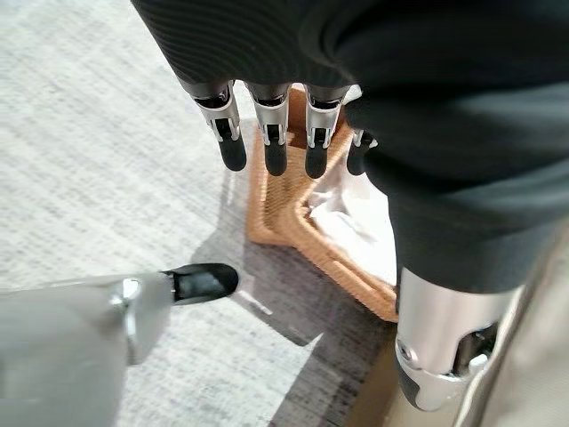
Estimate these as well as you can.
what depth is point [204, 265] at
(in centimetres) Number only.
49.5

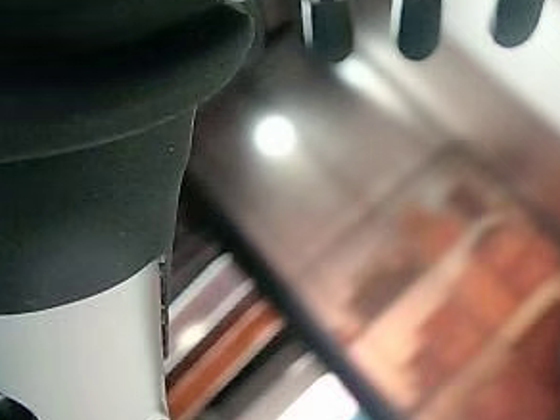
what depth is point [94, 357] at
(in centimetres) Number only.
9.4

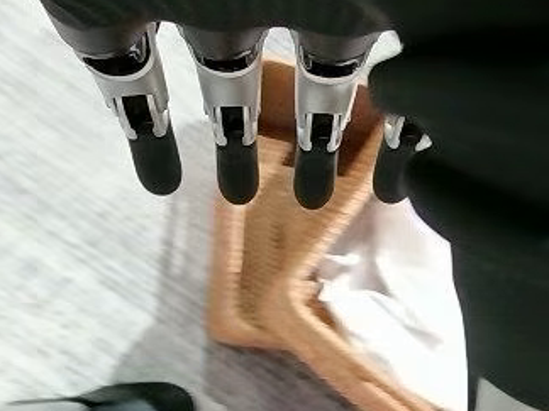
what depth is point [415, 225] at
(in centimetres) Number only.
41.3

